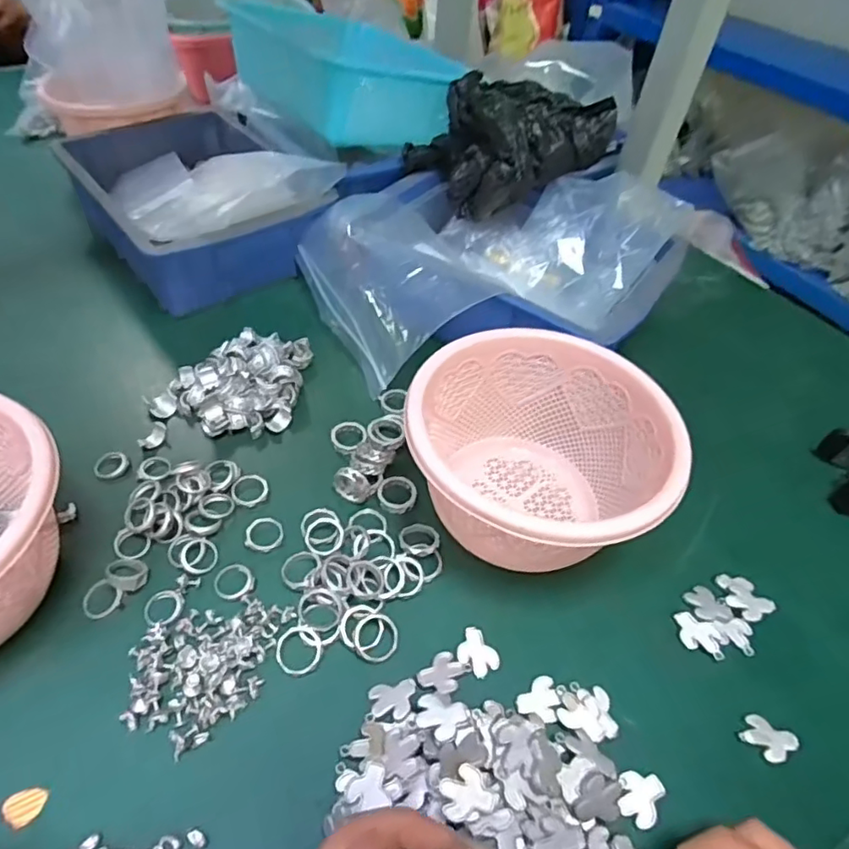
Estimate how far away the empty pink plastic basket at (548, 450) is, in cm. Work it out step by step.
Opposite edges: (407, 447), (692, 447)
Physical span ≈ 17.0 cm
Span in pixels = 692 - 407 = 285 px
Focal length ≈ 580 px
Depth = focal length × physical span / span in pixels = 580 × 17.0 / 285 = 34.6 cm
